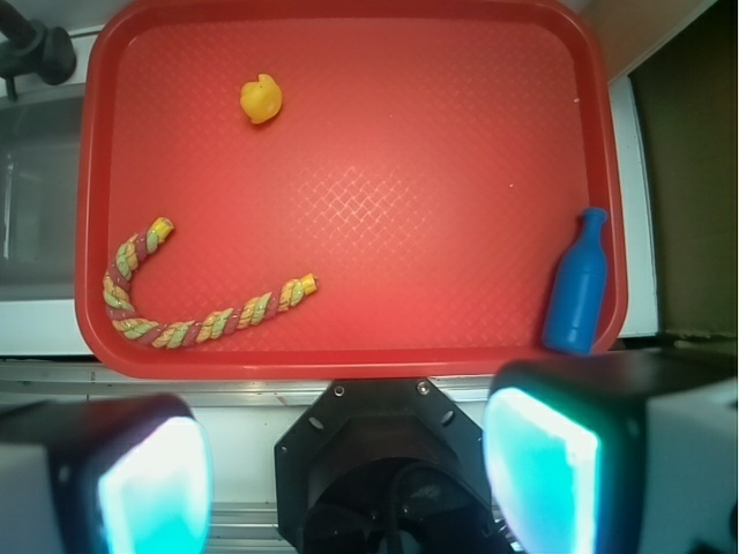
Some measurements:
Operator: Which way should a virtual pan shift the view, right or left, so that the blue toy bottle at (577, 283) drifts toward the centre?
Robot: Right
Operator: If the left and right halves of the photo were swapped, would the blue toy bottle at (577, 283) end up in the right half?
Robot: No
